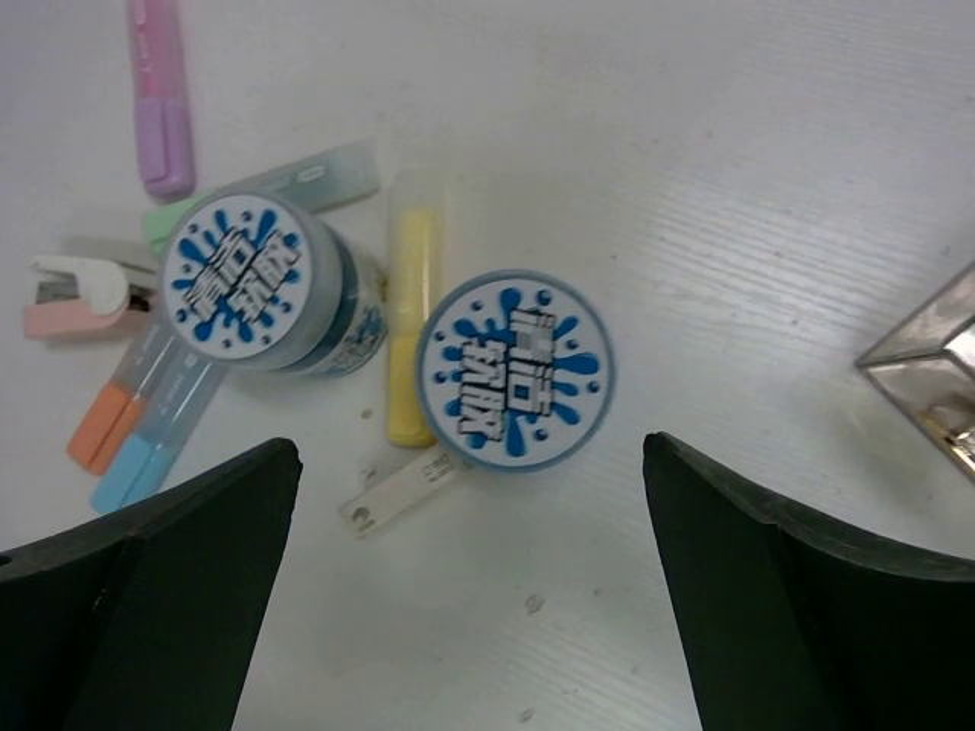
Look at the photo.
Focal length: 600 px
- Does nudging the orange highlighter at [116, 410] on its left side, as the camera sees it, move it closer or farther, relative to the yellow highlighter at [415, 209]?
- Closer
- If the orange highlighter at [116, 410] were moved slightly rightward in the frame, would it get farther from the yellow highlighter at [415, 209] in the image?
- No
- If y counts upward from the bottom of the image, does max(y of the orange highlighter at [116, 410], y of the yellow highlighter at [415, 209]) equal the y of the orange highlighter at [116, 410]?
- No
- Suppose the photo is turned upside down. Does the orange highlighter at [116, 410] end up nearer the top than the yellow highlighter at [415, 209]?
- Yes
